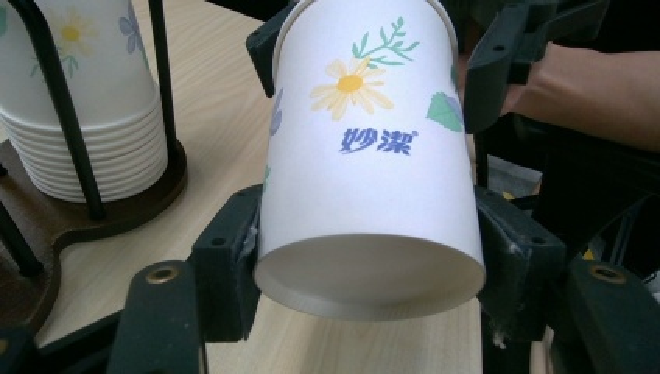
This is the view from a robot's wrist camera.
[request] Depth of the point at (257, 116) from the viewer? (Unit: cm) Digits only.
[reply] 31.4
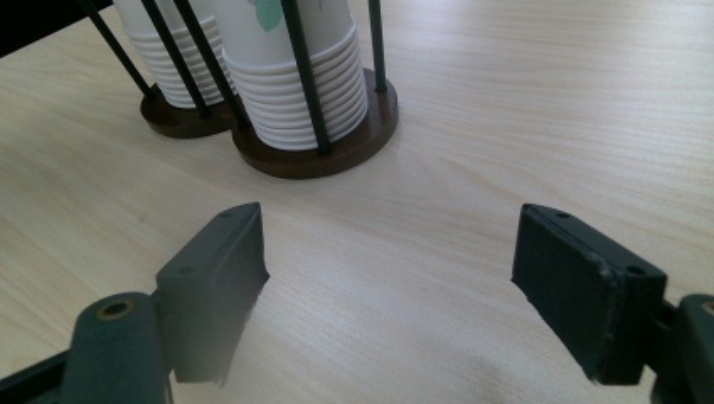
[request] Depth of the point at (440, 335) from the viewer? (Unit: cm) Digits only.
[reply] 14.1
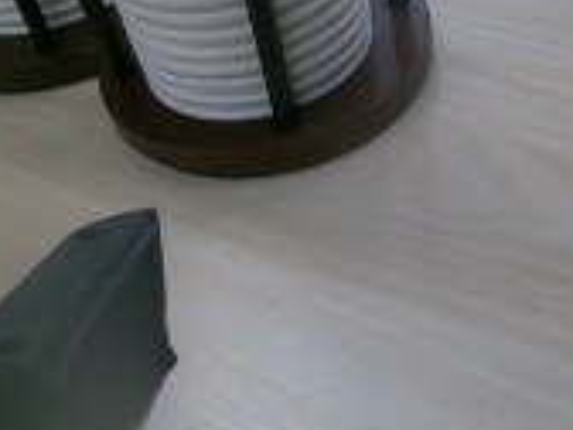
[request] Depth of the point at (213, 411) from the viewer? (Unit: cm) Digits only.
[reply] 16.8
